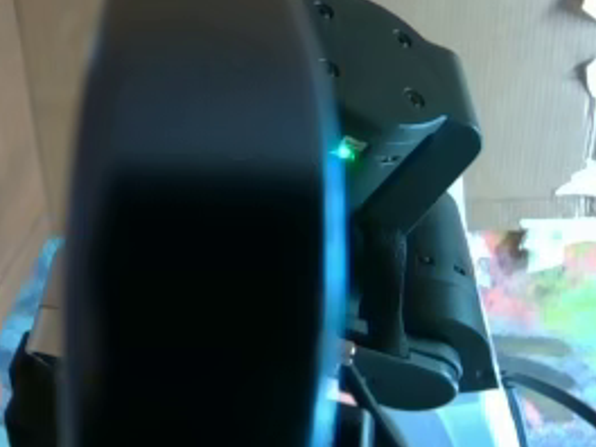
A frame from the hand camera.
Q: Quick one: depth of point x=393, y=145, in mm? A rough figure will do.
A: Approximately 227mm
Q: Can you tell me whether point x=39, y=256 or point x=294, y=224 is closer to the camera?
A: Point x=294, y=224
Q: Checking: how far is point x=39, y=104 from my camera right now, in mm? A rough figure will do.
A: Approximately 984mm
